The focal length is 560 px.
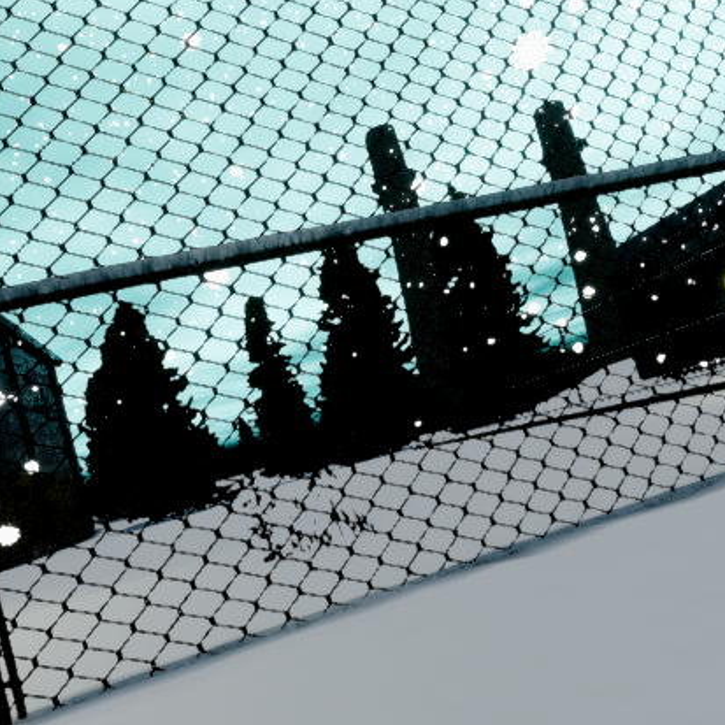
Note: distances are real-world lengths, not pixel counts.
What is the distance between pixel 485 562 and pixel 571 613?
2.33ft

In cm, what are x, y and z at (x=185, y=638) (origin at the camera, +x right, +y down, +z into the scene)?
(-71, 111, 213)

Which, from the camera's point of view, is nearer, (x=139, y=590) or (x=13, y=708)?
(x=13, y=708)

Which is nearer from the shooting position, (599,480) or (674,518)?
(674,518)

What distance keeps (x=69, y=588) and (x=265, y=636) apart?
6323 mm

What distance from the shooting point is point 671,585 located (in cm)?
139

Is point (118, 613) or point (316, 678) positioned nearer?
point (316, 678)

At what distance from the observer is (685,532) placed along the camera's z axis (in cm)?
178

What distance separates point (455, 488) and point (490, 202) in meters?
2.88

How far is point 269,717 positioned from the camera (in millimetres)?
1233

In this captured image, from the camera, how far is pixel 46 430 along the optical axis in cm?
4300

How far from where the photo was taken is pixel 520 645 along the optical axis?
125 centimetres

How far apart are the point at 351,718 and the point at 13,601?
8.22m

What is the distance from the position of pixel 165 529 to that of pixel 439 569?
1604cm

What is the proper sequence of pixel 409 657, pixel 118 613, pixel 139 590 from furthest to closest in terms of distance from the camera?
pixel 139 590
pixel 118 613
pixel 409 657

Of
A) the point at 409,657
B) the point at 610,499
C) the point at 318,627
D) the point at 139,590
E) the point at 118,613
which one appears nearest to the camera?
the point at 409,657

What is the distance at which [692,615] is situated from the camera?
3.84ft

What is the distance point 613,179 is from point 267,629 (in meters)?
2.32

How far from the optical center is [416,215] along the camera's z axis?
2295 mm

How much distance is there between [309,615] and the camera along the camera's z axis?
6.34 ft

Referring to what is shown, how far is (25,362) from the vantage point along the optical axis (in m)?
42.8

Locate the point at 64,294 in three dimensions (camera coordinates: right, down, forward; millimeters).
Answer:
(-1045, -227, 1972)

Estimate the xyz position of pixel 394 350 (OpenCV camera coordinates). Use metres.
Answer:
(1.80, -0.51, 33.17)
